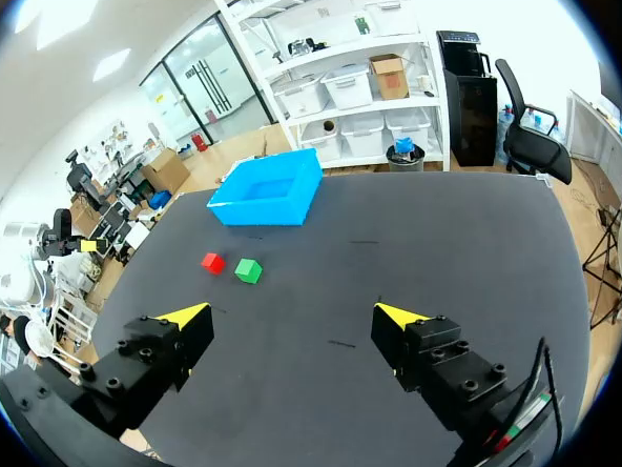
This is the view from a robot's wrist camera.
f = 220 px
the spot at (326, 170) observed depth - 5.7 feet
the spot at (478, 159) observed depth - 4.1 feet
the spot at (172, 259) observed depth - 1.7 feet
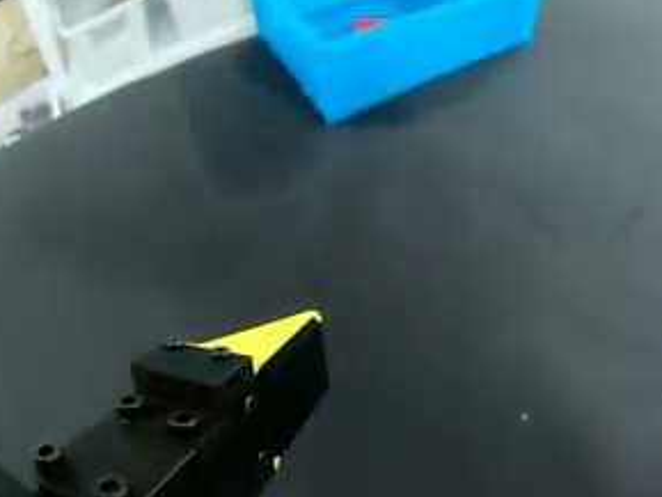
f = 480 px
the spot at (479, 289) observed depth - 0.9 feet
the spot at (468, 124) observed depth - 1.1 feet
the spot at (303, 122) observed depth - 1.2 feet
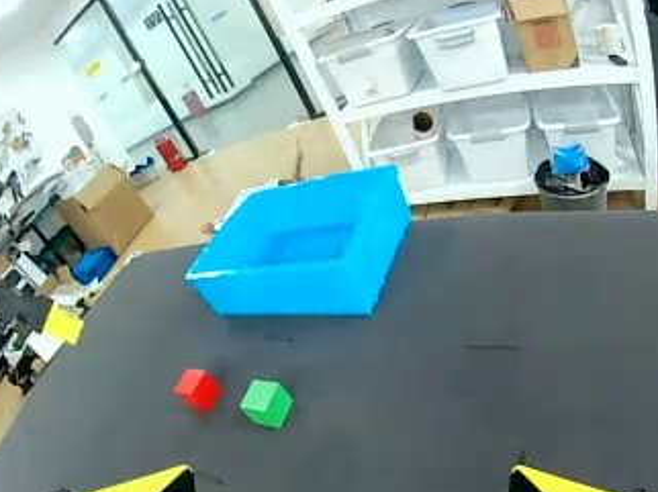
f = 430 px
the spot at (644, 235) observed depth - 1.1 feet
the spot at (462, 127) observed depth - 5.0 feet
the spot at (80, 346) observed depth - 2.2 feet
